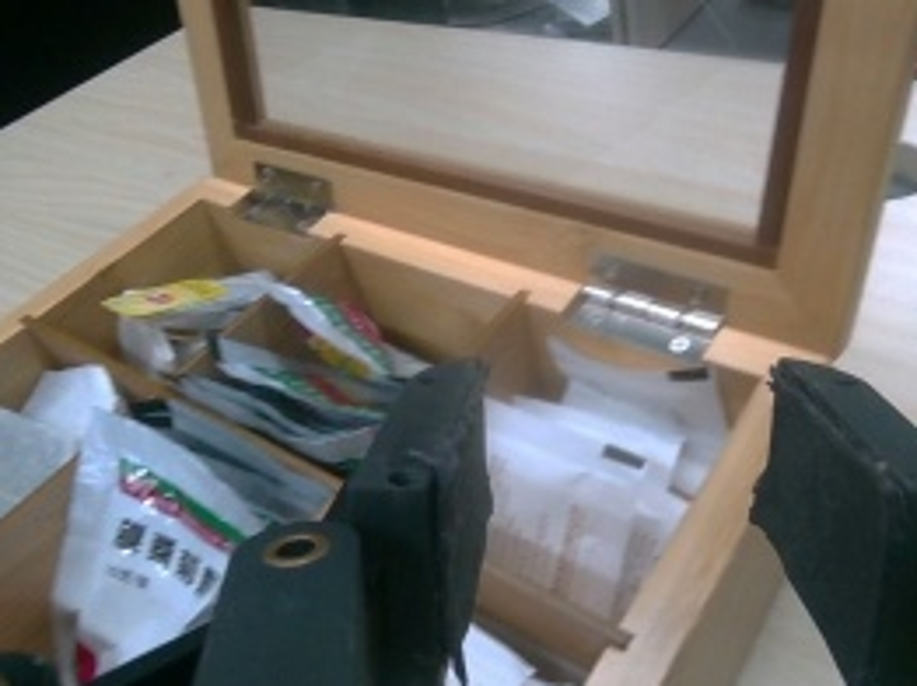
1. Is the metal hinge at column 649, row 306 most distant from the left or right edge of the photo?
left
2. Which side of the metal hinge would you tap to send it away from the middle of the picture, right or left?
left
